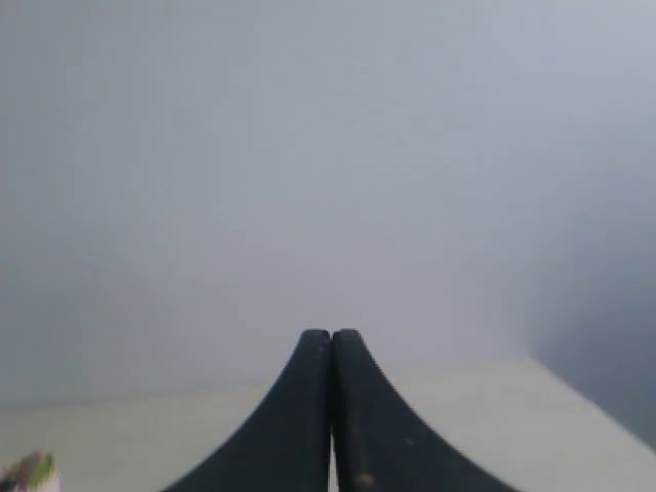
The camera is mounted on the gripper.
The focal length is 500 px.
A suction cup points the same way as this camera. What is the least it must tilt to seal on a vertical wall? About 13 deg.
